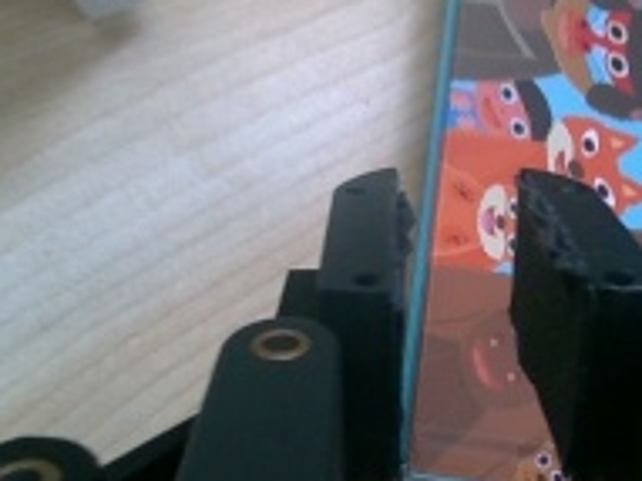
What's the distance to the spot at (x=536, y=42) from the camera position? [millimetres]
194 mm
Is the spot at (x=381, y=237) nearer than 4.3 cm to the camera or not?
No
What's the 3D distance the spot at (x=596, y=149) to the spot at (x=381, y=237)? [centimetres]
12.5 cm
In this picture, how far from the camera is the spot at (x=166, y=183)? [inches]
6.9 in
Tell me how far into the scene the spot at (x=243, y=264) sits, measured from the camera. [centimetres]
17.5 cm
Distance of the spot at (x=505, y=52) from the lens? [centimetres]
19.0 cm
